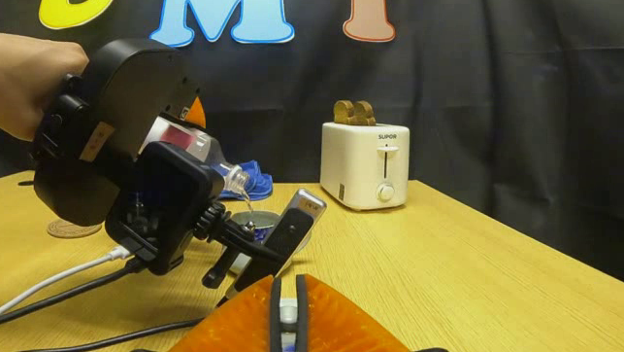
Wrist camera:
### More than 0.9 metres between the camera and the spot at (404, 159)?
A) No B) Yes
A) No

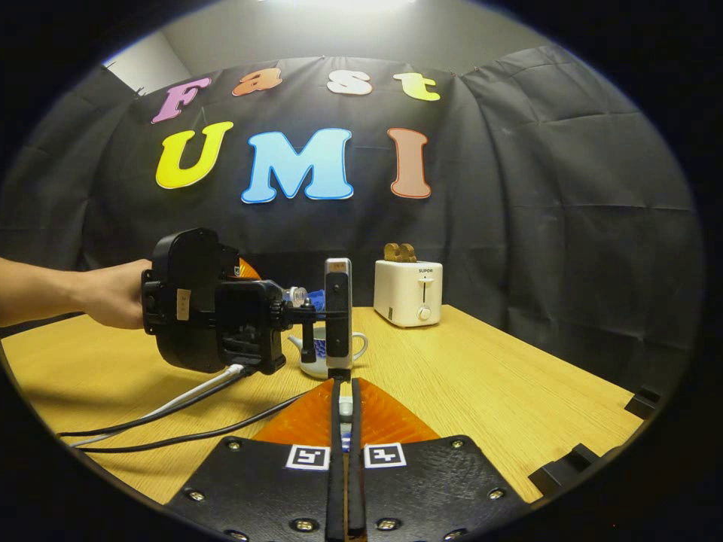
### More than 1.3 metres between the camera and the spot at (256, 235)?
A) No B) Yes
A) No

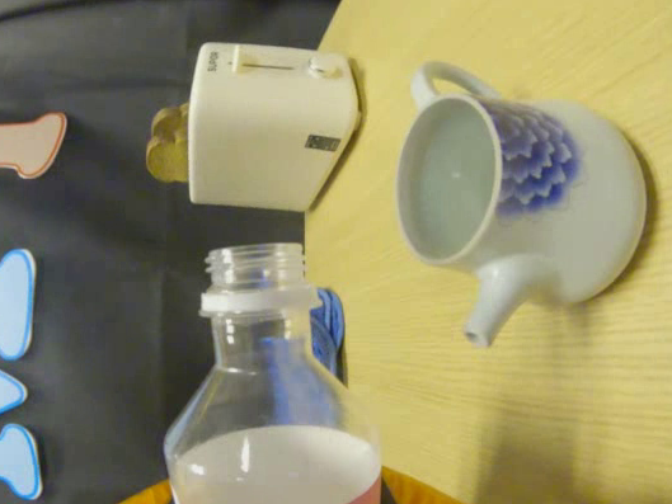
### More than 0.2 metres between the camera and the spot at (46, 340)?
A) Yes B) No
A) Yes

